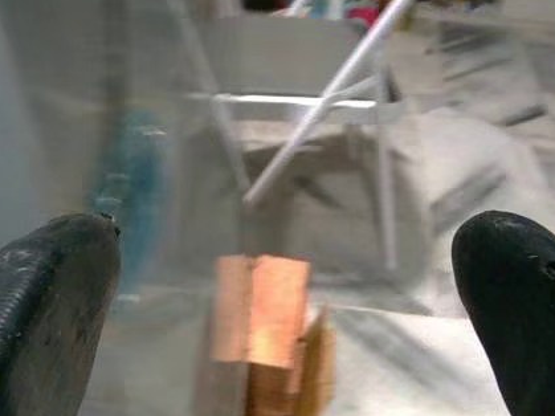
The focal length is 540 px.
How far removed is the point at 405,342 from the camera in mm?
1013

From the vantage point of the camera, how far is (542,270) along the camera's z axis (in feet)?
0.246

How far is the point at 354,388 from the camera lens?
3.078 ft

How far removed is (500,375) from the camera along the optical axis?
8.8 centimetres

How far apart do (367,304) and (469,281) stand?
1.005m

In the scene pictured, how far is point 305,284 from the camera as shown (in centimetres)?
86.4

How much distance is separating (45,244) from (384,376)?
95.3 centimetres

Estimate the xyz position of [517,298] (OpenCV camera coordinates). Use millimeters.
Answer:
(35, 13, 81)

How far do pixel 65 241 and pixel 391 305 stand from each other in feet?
3.433

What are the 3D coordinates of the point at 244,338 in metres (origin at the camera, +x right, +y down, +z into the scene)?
(-0.045, 0.175, 0.729)

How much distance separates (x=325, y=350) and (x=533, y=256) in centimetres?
89.7

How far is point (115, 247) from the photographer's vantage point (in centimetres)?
10.0

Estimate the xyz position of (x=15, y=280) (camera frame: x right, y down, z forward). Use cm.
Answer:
(-3.3, 0.9, 6.7)

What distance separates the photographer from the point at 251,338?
0.775 metres

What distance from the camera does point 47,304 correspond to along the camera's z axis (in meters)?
0.068

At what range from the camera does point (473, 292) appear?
3.79 inches

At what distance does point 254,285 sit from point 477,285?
0.763m

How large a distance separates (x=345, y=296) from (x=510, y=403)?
3.342 feet
